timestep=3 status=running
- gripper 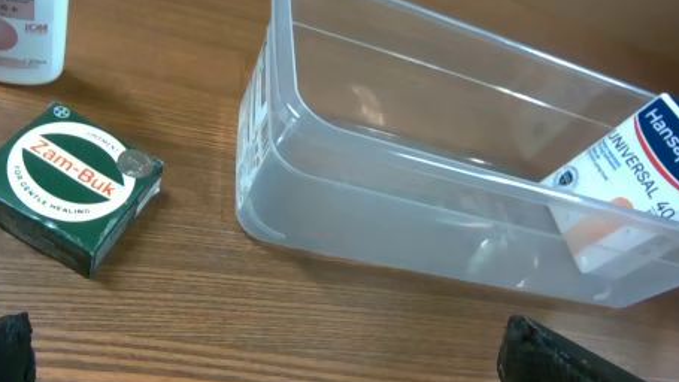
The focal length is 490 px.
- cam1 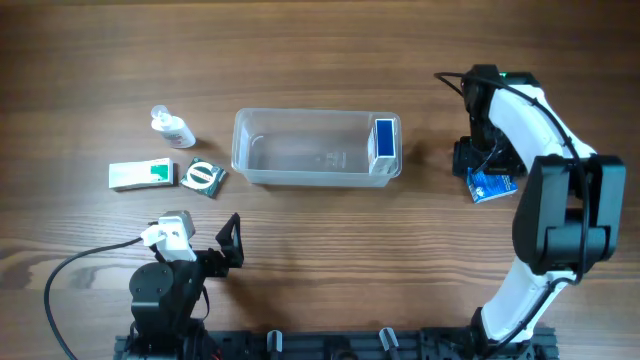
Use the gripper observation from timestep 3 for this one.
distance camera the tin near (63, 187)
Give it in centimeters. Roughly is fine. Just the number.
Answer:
22
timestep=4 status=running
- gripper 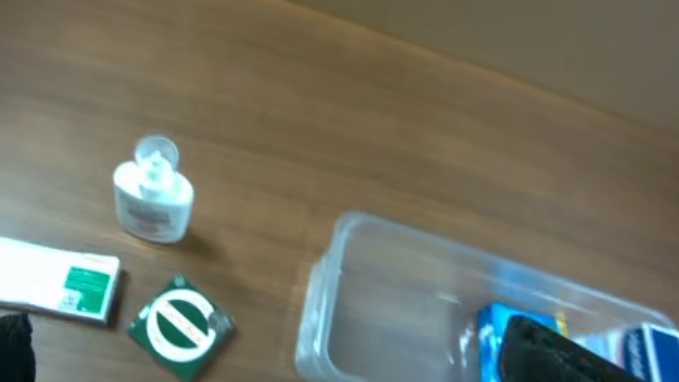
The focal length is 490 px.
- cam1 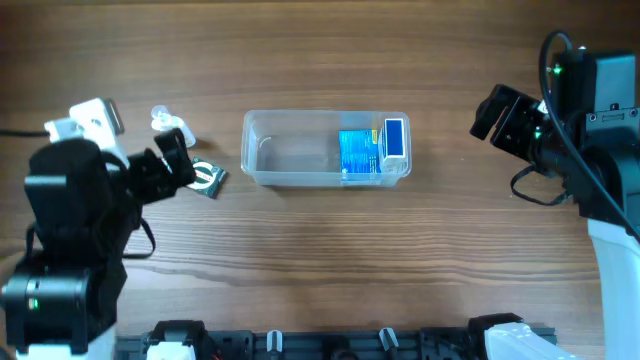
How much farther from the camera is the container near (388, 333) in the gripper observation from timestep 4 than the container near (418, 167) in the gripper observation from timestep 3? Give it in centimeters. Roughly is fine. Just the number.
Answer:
25
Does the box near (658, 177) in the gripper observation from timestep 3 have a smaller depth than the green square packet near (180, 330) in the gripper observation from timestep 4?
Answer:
yep
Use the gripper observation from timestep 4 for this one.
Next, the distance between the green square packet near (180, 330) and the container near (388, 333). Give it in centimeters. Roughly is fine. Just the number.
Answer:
20
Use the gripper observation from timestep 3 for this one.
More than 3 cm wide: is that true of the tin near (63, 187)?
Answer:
yep
